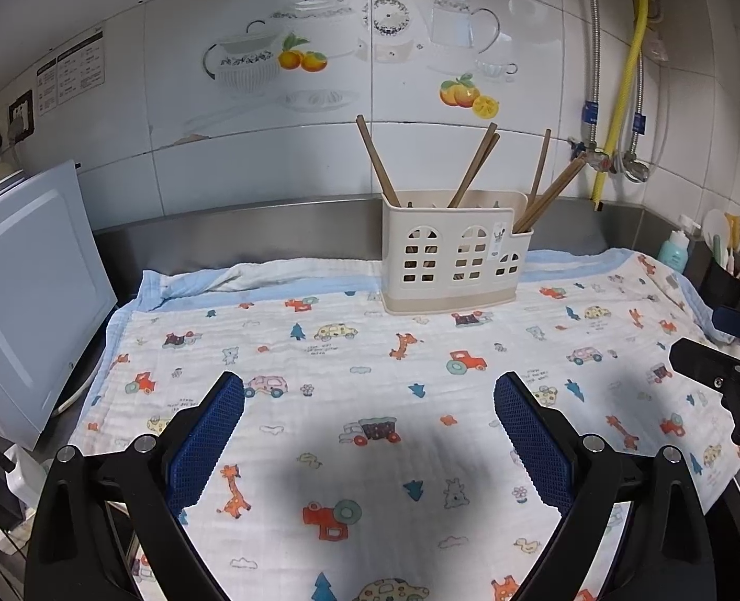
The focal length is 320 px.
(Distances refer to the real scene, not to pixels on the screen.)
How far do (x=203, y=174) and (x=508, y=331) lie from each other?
474mm

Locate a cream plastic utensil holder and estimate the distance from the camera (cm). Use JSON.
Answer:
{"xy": [452, 255], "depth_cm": 36.6}

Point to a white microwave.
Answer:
(20, 303)

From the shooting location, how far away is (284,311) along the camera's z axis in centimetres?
41.2

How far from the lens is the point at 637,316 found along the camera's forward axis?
38.6 cm

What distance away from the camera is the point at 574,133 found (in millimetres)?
437

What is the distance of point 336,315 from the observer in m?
0.41

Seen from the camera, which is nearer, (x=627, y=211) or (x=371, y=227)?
(x=371, y=227)

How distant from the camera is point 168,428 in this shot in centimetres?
7.3

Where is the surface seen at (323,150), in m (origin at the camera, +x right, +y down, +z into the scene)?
(-0.066, -0.210, 0.416)

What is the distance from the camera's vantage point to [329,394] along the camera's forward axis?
307 mm

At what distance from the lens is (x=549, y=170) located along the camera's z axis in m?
0.48

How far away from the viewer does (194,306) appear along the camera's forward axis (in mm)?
416

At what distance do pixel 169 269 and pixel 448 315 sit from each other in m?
0.43

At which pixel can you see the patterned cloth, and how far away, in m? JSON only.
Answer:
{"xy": [366, 365], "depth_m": 0.338}

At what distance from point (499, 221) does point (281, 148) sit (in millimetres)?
305

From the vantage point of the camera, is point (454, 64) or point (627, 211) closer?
point (454, 64)

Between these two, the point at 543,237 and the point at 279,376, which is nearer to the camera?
the point at 279,376

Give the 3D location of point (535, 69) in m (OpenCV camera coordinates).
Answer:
(0.268, -0.367, 0.369)

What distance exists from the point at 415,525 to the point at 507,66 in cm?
58.3
